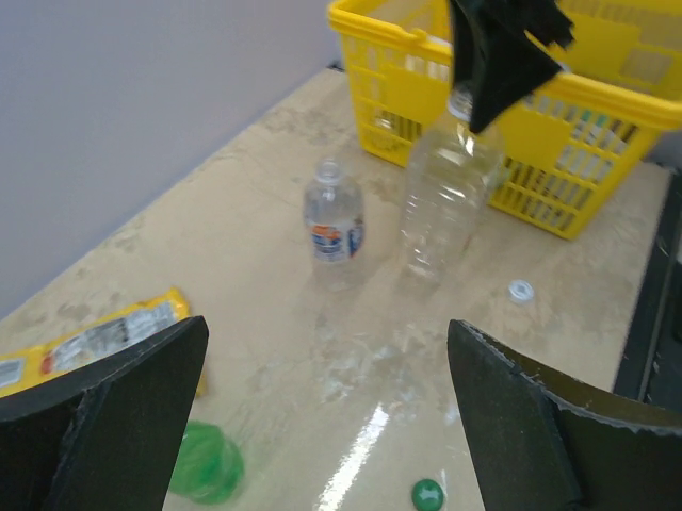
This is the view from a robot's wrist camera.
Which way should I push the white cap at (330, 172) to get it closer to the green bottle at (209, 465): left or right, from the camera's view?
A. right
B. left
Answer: B.
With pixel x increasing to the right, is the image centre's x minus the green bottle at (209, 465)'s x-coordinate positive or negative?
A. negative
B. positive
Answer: B.
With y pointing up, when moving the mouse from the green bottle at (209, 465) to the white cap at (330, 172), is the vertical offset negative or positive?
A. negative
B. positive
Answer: B.
